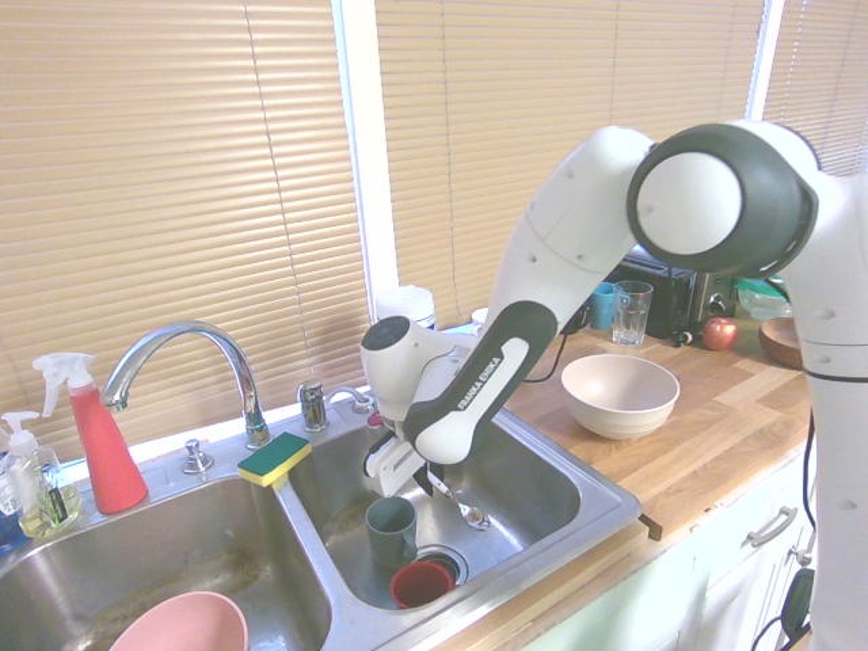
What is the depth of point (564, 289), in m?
0.527
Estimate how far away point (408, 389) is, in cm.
71.2
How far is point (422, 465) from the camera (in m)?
0.848
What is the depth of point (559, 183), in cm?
48.6
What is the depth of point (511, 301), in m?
0.535
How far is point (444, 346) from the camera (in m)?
0.692
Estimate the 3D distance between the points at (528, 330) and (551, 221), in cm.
10.8
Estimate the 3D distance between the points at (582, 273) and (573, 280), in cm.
1.1
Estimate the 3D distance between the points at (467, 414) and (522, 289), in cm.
15.8
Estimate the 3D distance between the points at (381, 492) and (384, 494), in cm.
0.5
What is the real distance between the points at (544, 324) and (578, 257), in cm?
7.5
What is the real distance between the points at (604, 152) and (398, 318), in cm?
35.6
